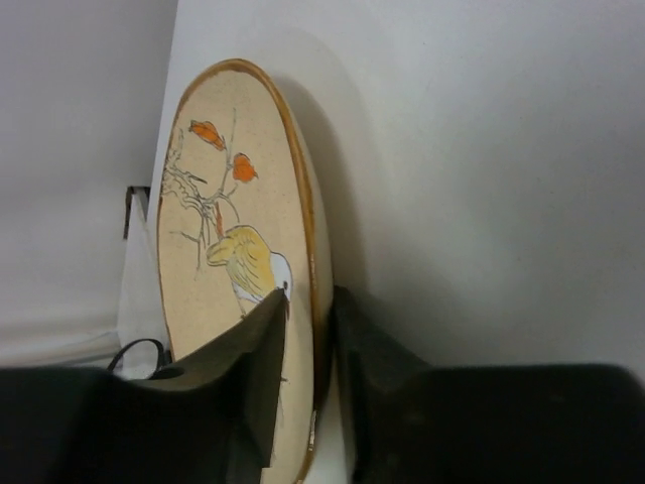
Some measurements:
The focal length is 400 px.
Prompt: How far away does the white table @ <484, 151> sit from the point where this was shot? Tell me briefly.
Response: Maybe 95 mm.

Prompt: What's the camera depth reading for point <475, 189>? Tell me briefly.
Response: Maybe 97 mm.

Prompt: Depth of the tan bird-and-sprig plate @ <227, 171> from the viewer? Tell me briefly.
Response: Looks like 195 mm.

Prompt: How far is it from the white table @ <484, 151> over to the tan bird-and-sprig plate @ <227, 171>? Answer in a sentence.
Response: It's about 133 mm.

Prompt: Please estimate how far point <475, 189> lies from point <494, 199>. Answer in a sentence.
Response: They're about 6 mm apart.

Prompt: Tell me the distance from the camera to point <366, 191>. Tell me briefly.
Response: Somewhere near 131 mm.

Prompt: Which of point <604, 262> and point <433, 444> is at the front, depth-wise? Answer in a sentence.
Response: I'd say point <433, 444>.

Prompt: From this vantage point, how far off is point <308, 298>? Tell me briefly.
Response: Approximately 137 mm.

